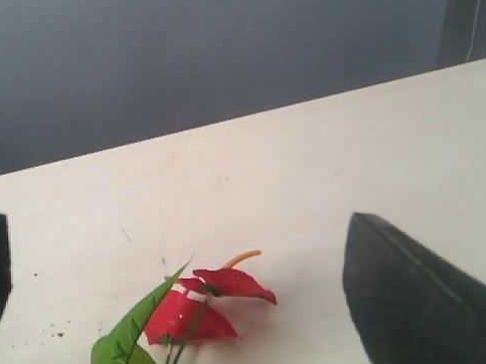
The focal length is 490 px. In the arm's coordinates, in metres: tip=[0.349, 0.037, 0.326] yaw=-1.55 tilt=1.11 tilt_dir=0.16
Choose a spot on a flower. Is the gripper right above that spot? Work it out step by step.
Flower: at (179, 312)
Spot straight below the gripper: below the image
Error right in the image ≈ -0.084 m
Error up in the image ≈ 0.108 m
Image right, in the arm's axes = (cos(yaw), sin(yaw)) = (cos(-1.55), sin(-1.55)) = (0.021, -1.000)
Image up, in the arm's axes = (-sin(yaw), cos(yaw)) = (1.000, 0.021)
Move = error right × image right + error up × image up = -0.084 × (0.021, -1.000) + 0.108 × (1.000, 0.021) = (0.106, 0.086) m
Target = tip + move = (0.349, 0.037) + (0.106, 0.086) = (0.455, 0.123) m
Distance to move = √(0.106² + 0.086²) = 0.136 m
Lined up (within 0.02 m)? 0.136 ≥ 0.02, so no
